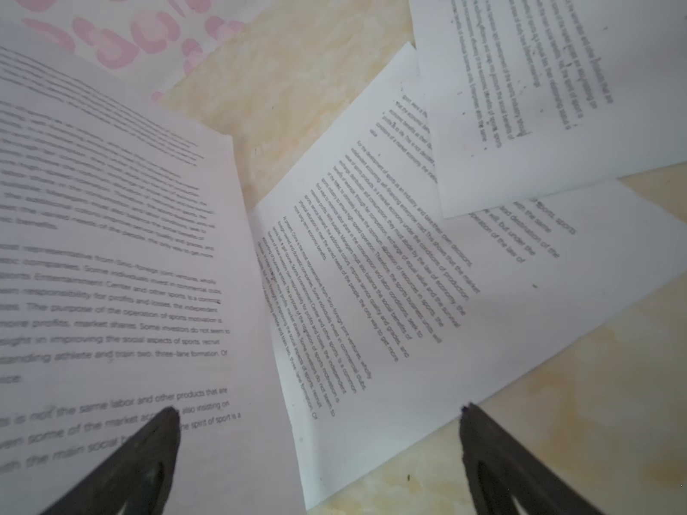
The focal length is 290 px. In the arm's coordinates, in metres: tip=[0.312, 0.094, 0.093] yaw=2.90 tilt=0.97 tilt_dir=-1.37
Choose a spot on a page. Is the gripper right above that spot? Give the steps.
Page: pixel (418, 306)
Spot straight below the gripper: (394, 404)
Error right in the picture: about 0.020 m
Error up in the picture: about 0.050 m
Picture right, in the arm's axes = (cos(yaw), sin(yaw)) = (cos(2.90), sin(2.90)) = (-0.971, 0.239)
Picture up, in the arm's axes = (-sin(yaw), cos(yaw)) = (-0.239, -0.971)
Move = error right * picture right + error up * picture up = 0.020 * (-0.971, 0.239) + 0.050 * (-0.239, -0.971) = (-0.031, -0.044) m
Goal = tip + move = (0.312, 0.094) + (-0.031, -0.044) = (0.281, 0.050) m
Distance to move = sqrt((-0.031)^2 + (-0.044)^2) = 0.054 m
Lined up (within 0.02 m)? 0.054 >= 0.02, so no
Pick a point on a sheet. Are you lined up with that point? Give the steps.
Sheet: pixel (576, 93)
Spot straight below the gripper: (394, 404)
Error right in the picture: about 0.118 m
Error up in the picture: about 0.149 m
Picture right, in the arm's axes = (cos(yaw), sin(yaw)) = (cos(2.90), sin(2.90)) = (-0.971, 0.239)
Picture up, in the arm's axes = (-sin(yaw), cos(yaw)) = (-0.239, -0.971)
Move = error right * picture right + error up * picture up = 0.118 * (-0.971, 0.239) + 0.149 * (-0.239, -0.971) = (-0.150, -0.116) m
Goal = tip + move = (0.312, 0.094) + (-0.150, -0.116) = (0.162, -0.022) m
Distance to move = sqrt((-0.150)^2 + (-0.116)^2) = 0.190 m
Lined up (within 0.02 m)? 0.190 >= 0.02, so no
